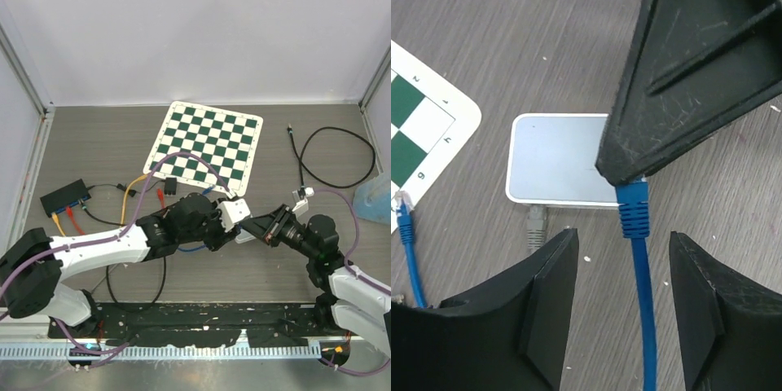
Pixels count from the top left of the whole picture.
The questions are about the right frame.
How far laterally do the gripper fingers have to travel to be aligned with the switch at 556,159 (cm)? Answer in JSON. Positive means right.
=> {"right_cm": -5.1}
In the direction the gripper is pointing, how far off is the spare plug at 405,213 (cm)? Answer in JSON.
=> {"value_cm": 9.0}
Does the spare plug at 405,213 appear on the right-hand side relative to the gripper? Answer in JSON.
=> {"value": false}
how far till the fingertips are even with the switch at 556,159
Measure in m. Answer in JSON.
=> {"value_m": 0.107}
